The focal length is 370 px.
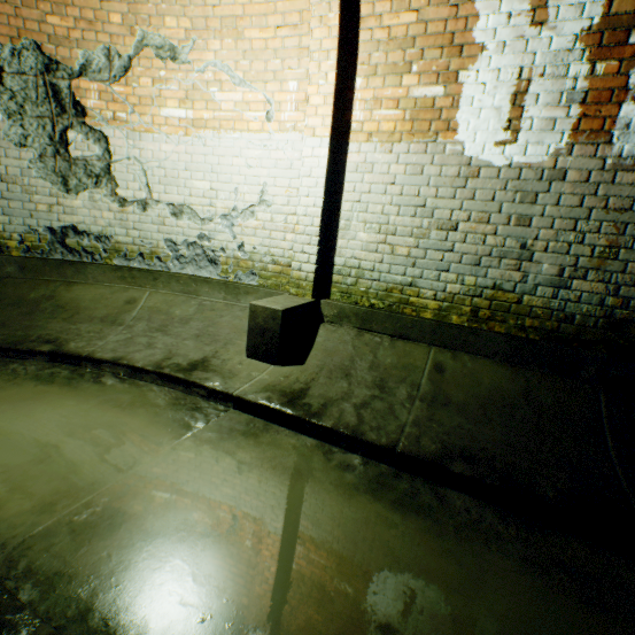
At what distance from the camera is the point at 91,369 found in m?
3.16

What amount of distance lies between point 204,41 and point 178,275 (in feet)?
8.15

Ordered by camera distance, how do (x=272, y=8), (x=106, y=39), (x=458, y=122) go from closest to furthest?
(x=458, y=122), (x=272, y=8), (x=106, y=39)

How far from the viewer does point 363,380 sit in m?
3.16

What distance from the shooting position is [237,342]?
366 cm

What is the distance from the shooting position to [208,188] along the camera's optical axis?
4.17 meters

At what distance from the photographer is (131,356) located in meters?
3.23

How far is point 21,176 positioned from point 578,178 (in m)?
5.59

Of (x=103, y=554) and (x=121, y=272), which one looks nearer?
(x=103, y=554)

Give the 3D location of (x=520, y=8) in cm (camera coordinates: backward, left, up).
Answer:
(-281, -153, 234)

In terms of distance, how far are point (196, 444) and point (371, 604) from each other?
1336 mm

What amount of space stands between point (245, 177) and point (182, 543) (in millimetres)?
3530

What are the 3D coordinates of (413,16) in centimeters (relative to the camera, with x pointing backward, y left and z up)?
(-309, -80, 253)

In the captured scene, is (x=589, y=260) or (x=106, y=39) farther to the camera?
(x=106, y=39)

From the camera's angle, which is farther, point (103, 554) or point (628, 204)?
point (628, 204)

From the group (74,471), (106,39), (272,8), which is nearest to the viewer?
(74,471)

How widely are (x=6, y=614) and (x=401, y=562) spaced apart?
1.47 m

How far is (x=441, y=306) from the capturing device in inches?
138

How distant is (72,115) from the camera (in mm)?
4044

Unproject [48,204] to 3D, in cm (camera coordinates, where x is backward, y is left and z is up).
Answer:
(-423, 319, 133)

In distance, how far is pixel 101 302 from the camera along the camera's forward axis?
413 cm

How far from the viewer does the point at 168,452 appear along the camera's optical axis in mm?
2199

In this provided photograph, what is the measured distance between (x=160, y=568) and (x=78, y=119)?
4.66 metres
